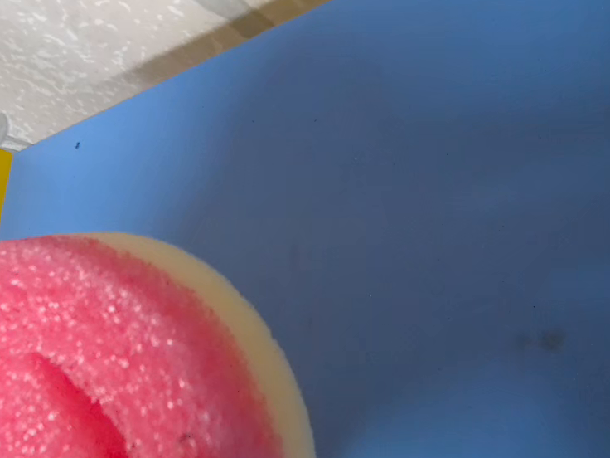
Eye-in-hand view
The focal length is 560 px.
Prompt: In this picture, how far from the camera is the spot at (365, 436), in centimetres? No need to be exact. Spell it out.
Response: thirteen centimetres

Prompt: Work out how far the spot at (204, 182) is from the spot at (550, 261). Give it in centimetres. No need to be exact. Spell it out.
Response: twelve centimetres

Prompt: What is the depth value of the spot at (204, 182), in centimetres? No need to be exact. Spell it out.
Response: twenty centimetres

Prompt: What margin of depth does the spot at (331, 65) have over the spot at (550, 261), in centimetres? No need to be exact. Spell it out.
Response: six centimetres

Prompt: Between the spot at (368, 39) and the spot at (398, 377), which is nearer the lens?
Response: the spot at (398, 377)

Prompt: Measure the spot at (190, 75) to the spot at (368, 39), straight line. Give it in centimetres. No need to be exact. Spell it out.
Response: eight centimetres

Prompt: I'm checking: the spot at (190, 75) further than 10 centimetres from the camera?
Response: yes

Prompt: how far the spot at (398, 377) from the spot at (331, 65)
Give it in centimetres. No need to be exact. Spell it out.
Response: nine centimetres

